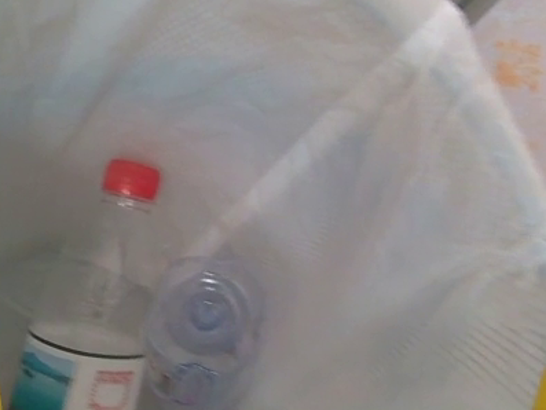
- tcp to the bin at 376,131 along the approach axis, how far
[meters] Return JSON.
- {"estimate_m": 0.132}
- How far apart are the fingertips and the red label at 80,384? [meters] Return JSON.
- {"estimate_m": 0.211}
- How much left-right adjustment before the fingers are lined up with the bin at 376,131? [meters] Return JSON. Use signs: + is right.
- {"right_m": 0.043}
